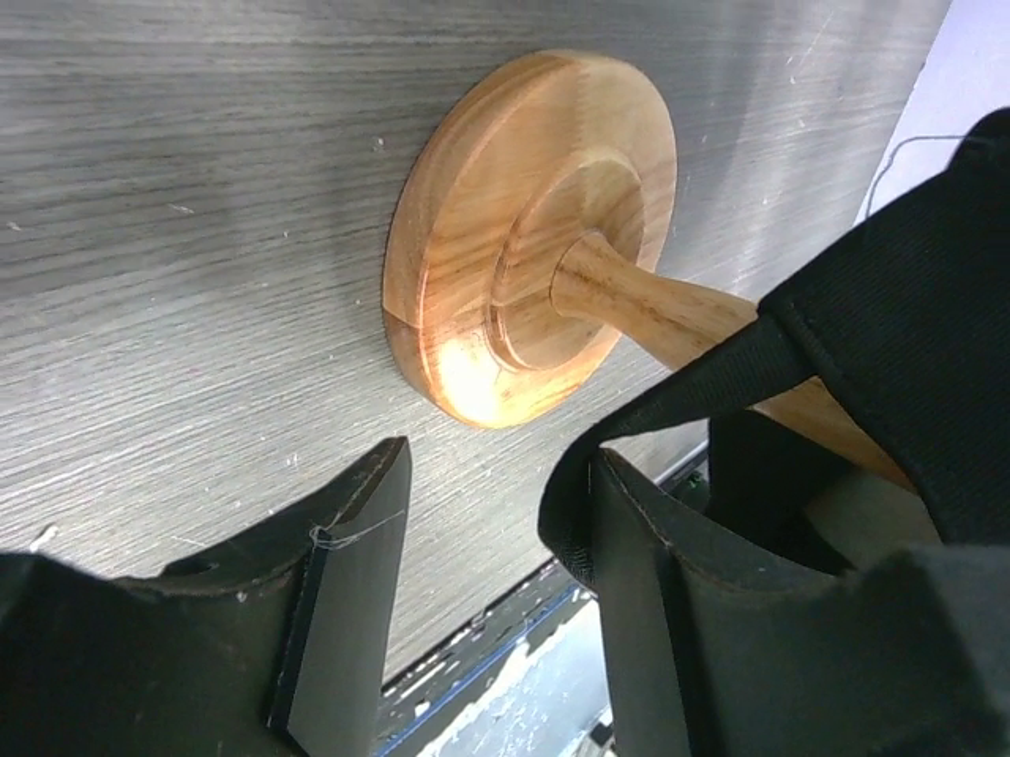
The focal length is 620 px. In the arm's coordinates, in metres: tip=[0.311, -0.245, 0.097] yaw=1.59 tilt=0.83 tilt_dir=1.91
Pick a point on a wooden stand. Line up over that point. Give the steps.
Wooden stand: pixel (529, 237)
Going straight down, the gripper lands at: (496, 450)
Offset right in the image ≈ 0.075 m
Offset up in the image ≈ 0.014 m
Image right, in the arm's axes = (cos(yaw), sin(yaw)) = (cos(1.59), sin(1.59)) = (-0.019, 1.000)
Image up, in the arm's axes = (-sin(yaw), cos(yaw)) = (-1.000, -0.019)
Move = offset right · image right + offset up · image up = 0.075 · (-0.019, 1.000) + 0.014 · (-1.000, -0.019) = (-0.015, 0.075) m
Goal = tip + move = (0.311, -0.245) + (-0.015, 0.075) = (0.296, -0.170) m
Length of the move = √((-0.015)² + 0.075²) = 0.076 m
Lined up before the move (within 0.02 m)? 0.076 ≥ 0.02, so no
